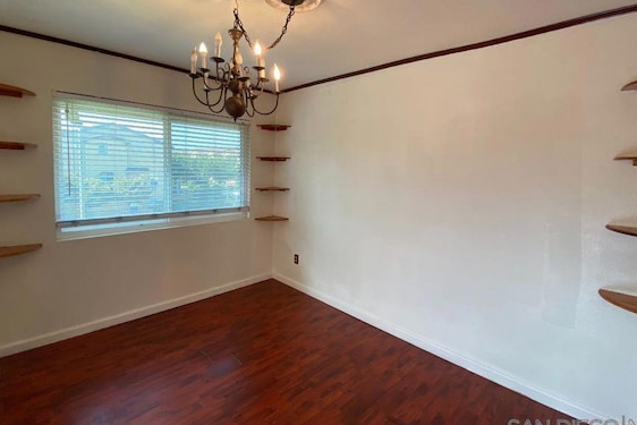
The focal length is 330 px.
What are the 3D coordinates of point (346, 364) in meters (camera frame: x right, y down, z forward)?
(0.21, 1.13, 2.48)

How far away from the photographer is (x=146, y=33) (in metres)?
2.23

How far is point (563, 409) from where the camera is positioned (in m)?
2.07

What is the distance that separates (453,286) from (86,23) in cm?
316

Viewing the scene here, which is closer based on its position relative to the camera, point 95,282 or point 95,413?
point 95,413

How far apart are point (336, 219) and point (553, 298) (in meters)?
1.89

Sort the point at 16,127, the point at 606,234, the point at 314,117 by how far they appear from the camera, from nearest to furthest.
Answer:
the point at 606,234
the point at 16,127
the point at 314,117

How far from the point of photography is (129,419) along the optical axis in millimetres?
1880

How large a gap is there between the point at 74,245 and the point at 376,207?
255 centimetres

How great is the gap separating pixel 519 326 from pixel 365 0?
2.26 m

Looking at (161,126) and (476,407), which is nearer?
(476,407)

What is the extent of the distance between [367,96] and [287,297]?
2.25 metres

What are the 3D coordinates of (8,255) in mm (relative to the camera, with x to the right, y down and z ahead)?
(-2076, 285, 2169)

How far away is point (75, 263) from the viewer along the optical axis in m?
2.64

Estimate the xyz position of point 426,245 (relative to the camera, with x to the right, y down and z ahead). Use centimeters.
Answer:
(87, 26, 265)

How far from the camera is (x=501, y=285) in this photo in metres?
2.27

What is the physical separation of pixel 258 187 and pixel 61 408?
2.55 metres

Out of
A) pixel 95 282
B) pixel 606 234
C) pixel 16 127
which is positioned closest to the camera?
pixel 606 234

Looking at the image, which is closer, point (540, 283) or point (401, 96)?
point (540, 283)

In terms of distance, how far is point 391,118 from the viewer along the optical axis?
2784 millimetres

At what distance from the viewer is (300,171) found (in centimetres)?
372

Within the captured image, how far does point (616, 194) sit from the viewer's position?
1.81m

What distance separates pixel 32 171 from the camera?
2351 millimetres
